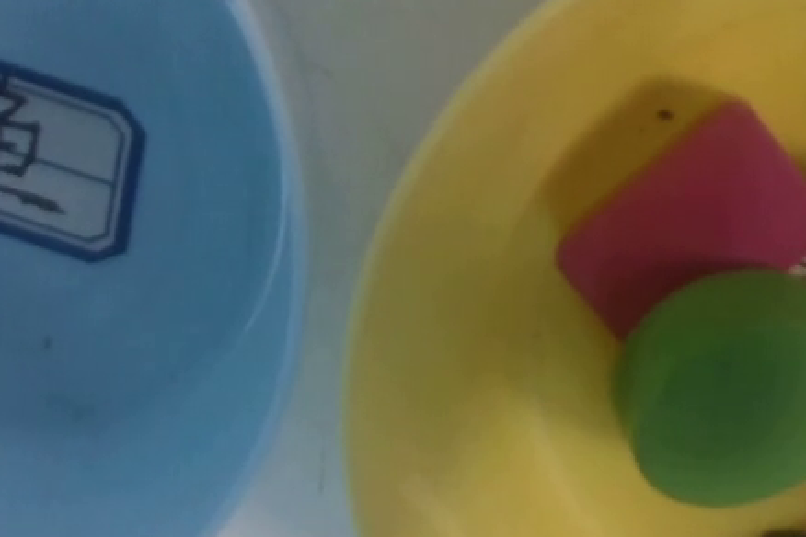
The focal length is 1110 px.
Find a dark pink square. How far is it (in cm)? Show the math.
Pixel: (687, 216)
Endpoints: (597, 314), (790, 158)
Apparent span = sqrt((790 - 597)^2 + (314 - 158)^2) = 248 px
Physical span: about 3.3 cm
Depth = focal length * physical span / apparent span = 1110 * 3.3 / 248 = 14.8 cm
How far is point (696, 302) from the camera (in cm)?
14.6
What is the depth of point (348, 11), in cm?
15.9
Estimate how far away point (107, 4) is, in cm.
16.0
